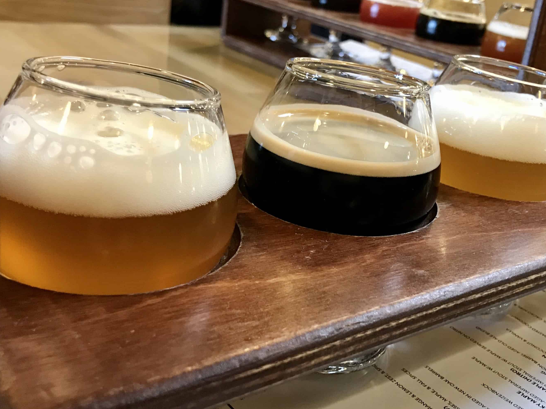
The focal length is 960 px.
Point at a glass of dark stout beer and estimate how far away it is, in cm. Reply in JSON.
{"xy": [345, 150], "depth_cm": 32.6}
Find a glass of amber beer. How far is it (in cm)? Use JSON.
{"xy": [112, 178], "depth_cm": 25.9}
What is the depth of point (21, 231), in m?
0.262
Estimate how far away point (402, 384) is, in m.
0.365
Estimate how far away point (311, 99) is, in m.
0.338
